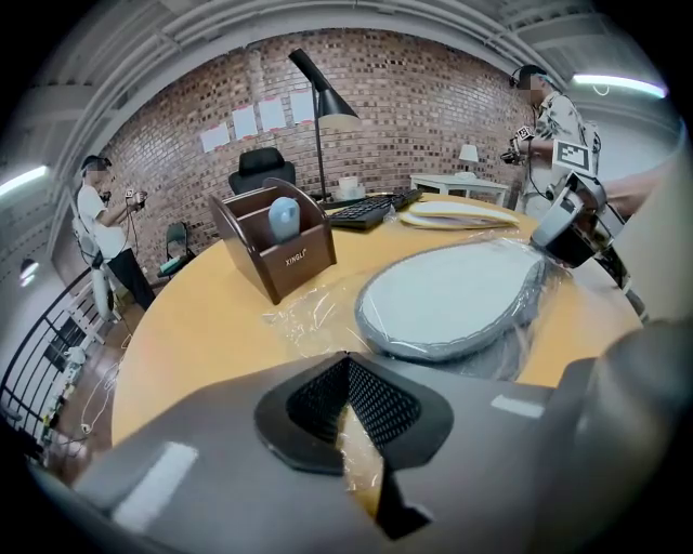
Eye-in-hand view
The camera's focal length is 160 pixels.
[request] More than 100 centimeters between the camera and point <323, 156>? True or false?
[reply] true
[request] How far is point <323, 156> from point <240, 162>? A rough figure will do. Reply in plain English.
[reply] The real-world distance between point <323, 156> and point <240, 162> is approximately 74 centimeters.
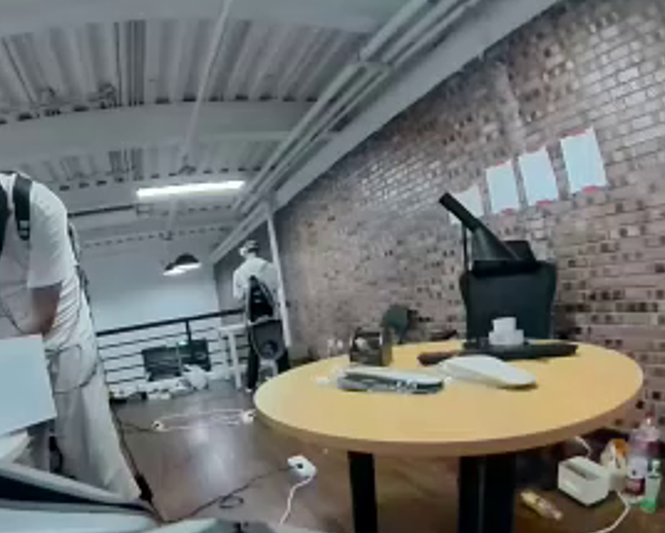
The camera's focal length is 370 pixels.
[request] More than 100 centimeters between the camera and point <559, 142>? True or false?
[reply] true
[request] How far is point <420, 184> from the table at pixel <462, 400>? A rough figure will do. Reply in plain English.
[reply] The real-world distance between point <420, 184> and the table at pixel <462, 400> is approximately 254 centimeters.
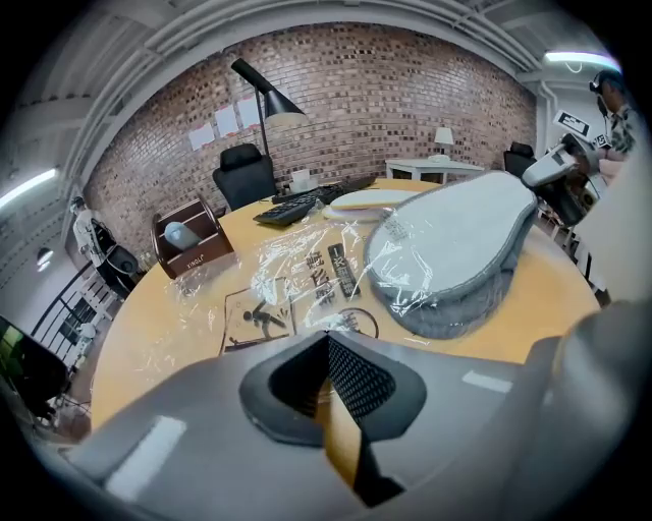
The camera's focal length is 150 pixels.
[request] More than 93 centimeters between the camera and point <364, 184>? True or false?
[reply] false
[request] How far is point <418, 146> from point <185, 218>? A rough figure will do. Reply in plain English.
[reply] The real-world distance between point <418, 146> and point <185, 218> is approximately 207 centimeters.
